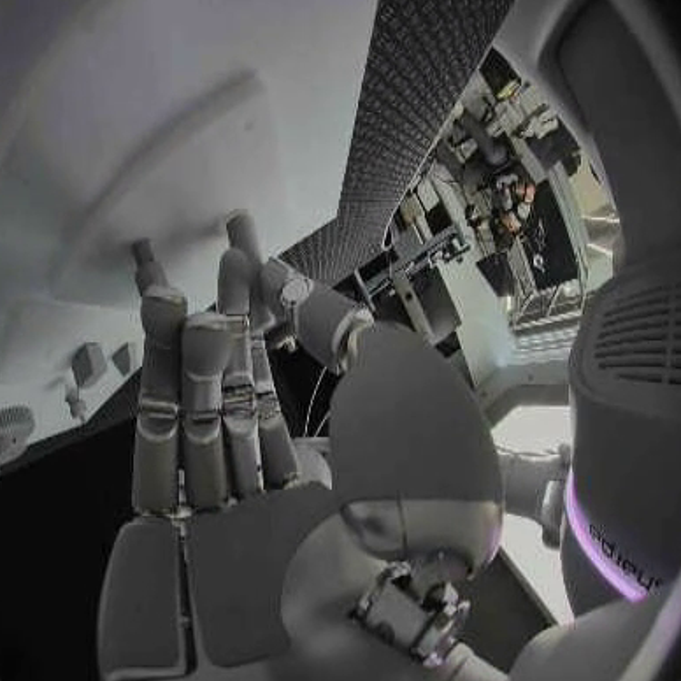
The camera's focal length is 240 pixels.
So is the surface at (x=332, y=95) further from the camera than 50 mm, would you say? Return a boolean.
true
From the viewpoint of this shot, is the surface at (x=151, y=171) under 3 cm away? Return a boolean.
false
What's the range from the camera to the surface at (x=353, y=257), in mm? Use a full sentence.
From the viewpoint of this photo, the surface at (x=353, y=257) is 468 mm away.
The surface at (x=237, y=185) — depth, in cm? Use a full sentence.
The surface at (x=237, y=185) has a depth from the camera of 10.4 cm.
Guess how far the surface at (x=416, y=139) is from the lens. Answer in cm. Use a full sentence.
The depth of the surface at (x=416, y=139) is 18.8 cm.
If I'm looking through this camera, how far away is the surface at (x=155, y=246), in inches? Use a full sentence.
Relative to the camera, the surface at (x=155, y=246) sits at a depth of 3.6 in.
